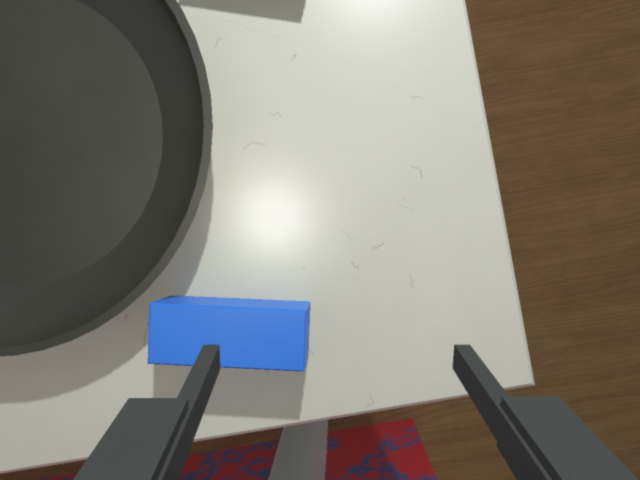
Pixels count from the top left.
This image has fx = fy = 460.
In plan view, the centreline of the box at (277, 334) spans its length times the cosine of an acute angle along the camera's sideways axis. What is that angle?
2 deg
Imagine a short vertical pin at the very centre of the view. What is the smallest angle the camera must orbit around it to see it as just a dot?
2 deg
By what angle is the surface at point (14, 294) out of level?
30 deg
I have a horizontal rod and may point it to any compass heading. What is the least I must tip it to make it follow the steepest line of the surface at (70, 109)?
0 deg
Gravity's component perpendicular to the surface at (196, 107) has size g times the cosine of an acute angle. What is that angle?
46 deg
